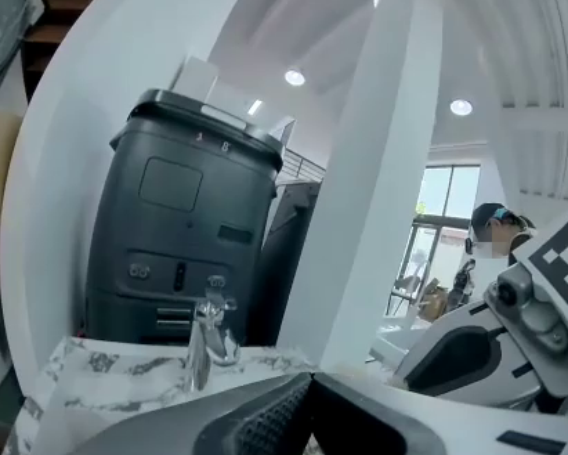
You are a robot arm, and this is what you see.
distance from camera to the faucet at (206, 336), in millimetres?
259 mm

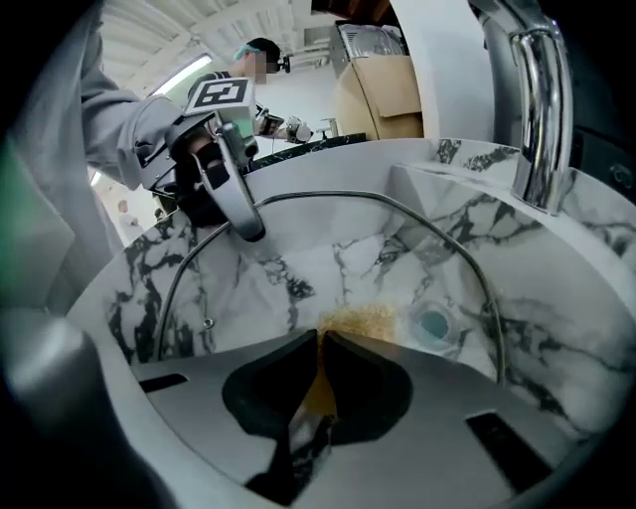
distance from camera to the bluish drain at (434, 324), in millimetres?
137 mm

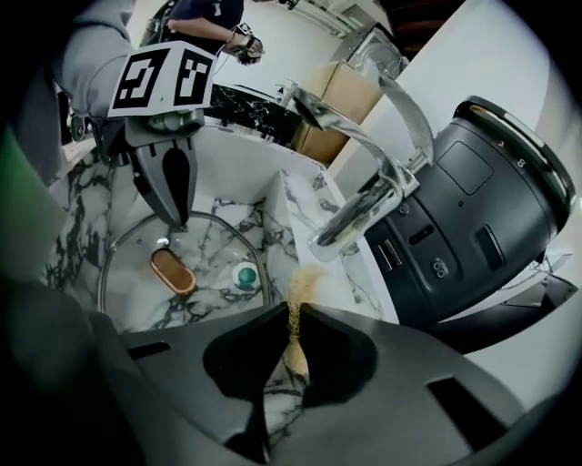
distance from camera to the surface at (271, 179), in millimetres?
318 mm

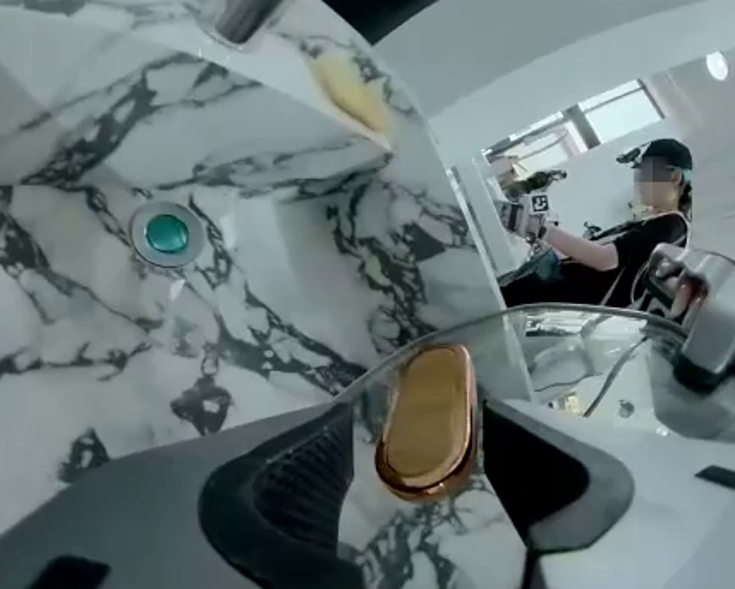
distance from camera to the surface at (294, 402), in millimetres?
229 mm

